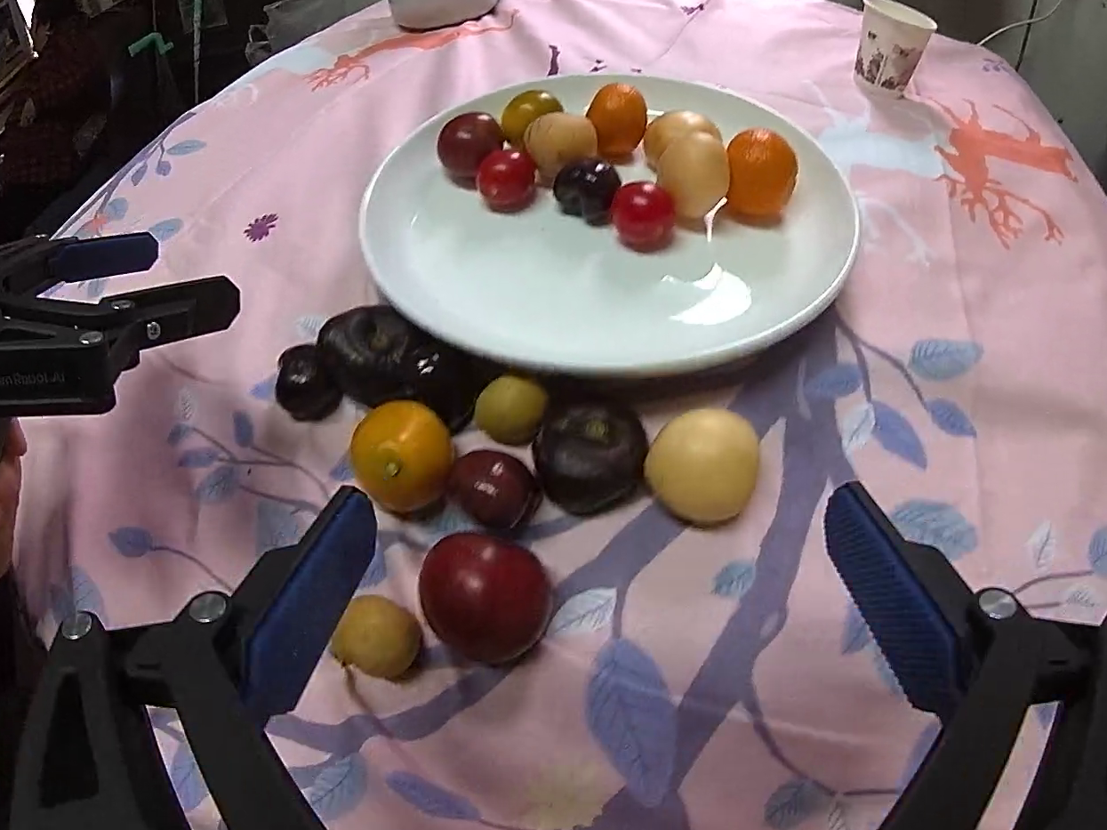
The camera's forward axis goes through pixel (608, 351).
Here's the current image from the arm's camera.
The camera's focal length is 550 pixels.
With the camera at the origin and axes x right, y down, z forward, what are the coordinates of the paper cup in cm? Answer: (25.0, -26.0, 36.8)
